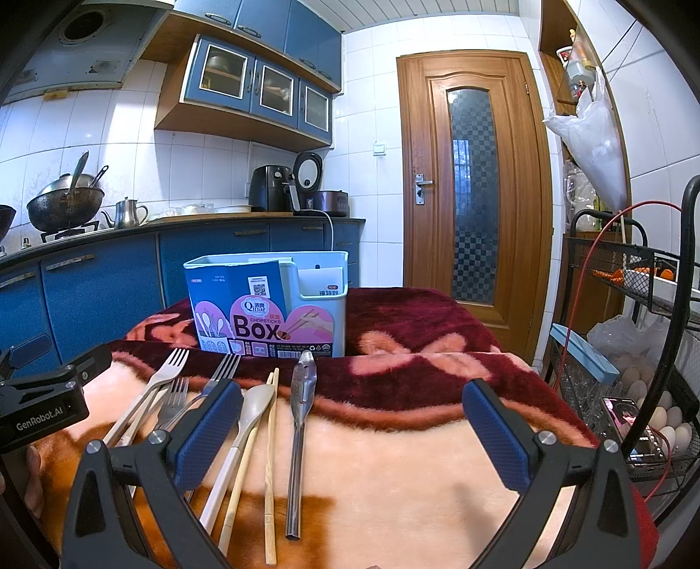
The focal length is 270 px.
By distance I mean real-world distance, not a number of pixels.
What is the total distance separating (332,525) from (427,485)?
0.058m

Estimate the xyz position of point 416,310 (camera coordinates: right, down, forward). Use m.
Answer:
(0.109, 0.012, 0.433)

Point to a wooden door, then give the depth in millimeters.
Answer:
(473,188), 1269 millimeters

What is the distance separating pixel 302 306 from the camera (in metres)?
0.269

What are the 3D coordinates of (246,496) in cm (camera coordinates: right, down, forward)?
(-5.9, 10.8, 11.4)

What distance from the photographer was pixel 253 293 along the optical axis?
259mm

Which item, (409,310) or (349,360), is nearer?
(349,360)

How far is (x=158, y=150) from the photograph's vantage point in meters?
0.889

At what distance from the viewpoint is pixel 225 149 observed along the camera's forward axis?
122.8 cm

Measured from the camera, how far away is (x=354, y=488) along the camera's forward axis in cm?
12.5

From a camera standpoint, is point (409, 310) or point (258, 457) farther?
point (409, 310)

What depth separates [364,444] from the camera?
0.161m

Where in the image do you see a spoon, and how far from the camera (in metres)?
(245, 429), 0.162 metres

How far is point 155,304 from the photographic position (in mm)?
636

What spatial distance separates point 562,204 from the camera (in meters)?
1.014

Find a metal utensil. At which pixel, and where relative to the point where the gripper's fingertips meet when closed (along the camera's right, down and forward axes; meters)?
(300, 420), offset (-0.038, 0.049, 0.052)

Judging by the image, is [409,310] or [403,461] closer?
[403,461]

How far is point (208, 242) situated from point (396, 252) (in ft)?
3.682

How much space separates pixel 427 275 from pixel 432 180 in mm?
554

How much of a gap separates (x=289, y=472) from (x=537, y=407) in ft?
0.648
